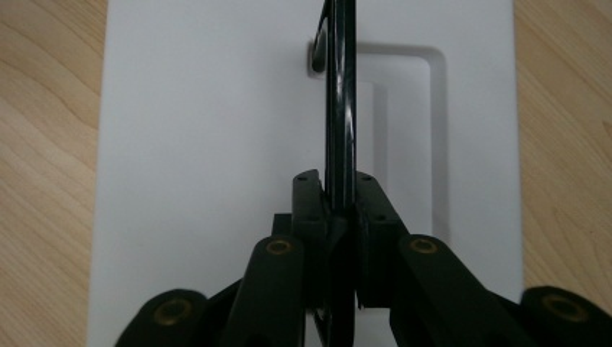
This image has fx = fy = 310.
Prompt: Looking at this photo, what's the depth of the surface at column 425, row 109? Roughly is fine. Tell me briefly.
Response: 0.16 m or so.

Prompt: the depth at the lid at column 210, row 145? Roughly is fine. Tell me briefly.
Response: Depth: 0.14 m.

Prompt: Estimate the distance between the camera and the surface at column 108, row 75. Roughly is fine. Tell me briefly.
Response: About 0.14 m.

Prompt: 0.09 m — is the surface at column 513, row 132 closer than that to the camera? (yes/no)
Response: no

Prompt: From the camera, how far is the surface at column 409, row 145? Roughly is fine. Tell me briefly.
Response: 0.16 m from the camera.

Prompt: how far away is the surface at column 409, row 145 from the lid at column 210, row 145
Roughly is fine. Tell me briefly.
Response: Around 0.10 m.

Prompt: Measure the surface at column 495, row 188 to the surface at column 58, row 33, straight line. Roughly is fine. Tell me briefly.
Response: My estimate is 0.23 m.

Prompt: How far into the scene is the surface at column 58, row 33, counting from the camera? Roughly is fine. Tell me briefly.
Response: 0.15 m from the camera.

